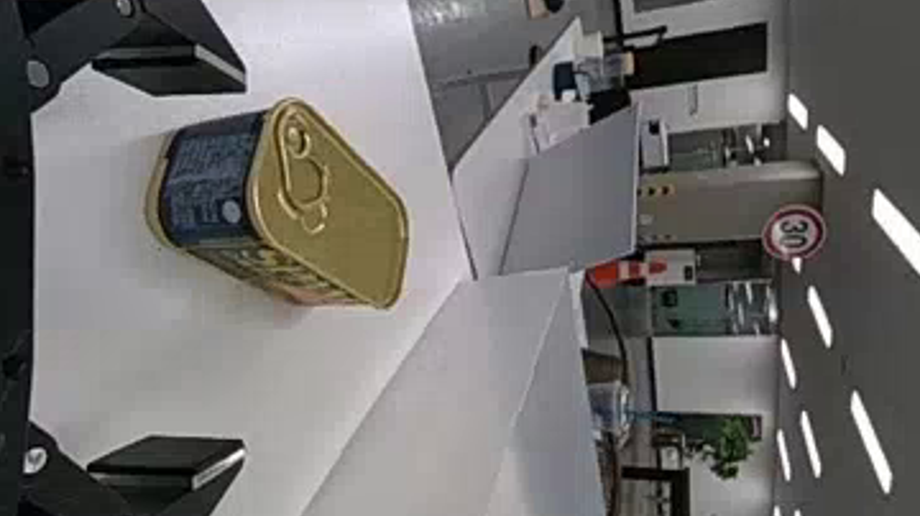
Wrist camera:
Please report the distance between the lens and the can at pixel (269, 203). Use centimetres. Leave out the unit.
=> 18.1
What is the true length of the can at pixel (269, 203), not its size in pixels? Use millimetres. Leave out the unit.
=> 107
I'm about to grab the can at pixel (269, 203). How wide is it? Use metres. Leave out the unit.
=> 0.072
